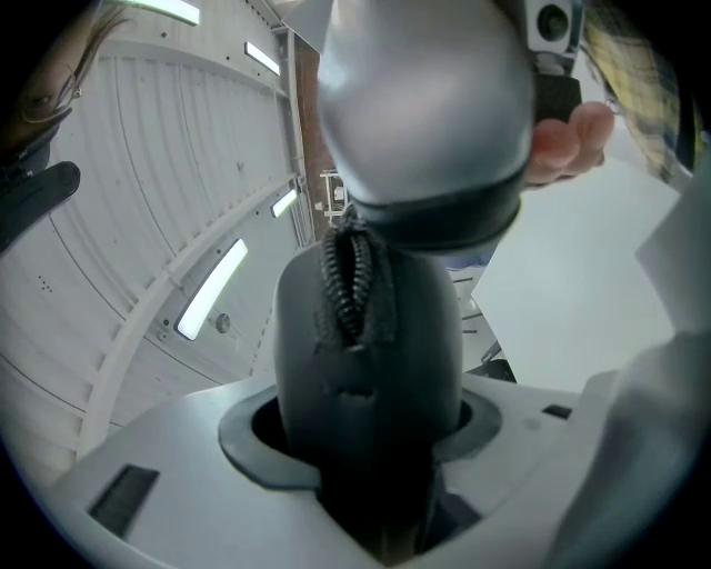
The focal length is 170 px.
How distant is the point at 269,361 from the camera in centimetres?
260.7

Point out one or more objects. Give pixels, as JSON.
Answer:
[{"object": "zipper", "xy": [350, 279]}]
